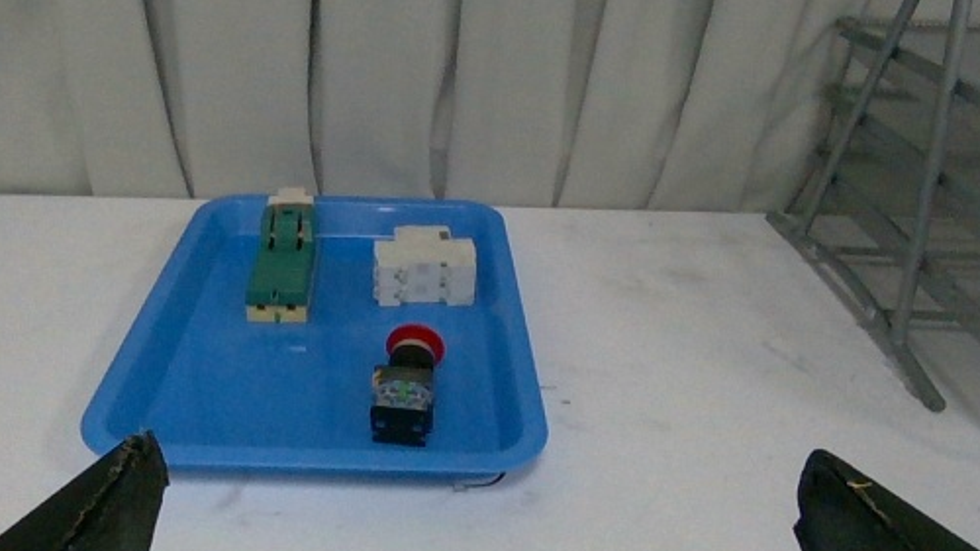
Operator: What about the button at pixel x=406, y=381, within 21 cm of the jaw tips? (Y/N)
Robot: N.
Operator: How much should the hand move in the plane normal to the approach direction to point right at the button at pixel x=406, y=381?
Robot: Left by 0.3 cm, then down by 21.6 cm.
